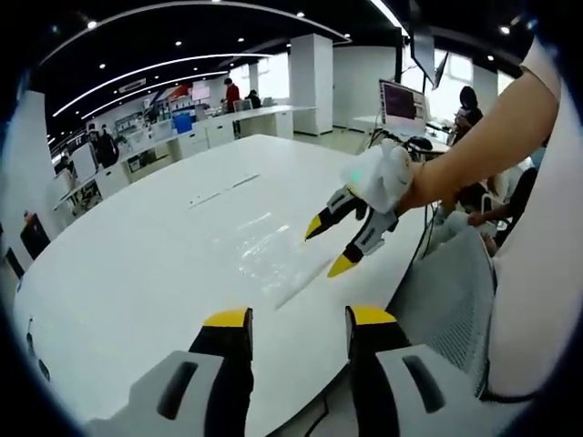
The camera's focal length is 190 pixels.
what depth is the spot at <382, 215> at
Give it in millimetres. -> About 231mm.
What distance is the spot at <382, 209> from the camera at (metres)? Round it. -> About 0.20m.
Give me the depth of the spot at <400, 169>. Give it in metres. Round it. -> About 0.16m.
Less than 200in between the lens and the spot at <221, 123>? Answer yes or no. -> Yes.
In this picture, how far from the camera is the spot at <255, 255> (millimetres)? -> About 388mm.
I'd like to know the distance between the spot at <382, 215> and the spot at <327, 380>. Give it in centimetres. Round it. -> About 24cm.
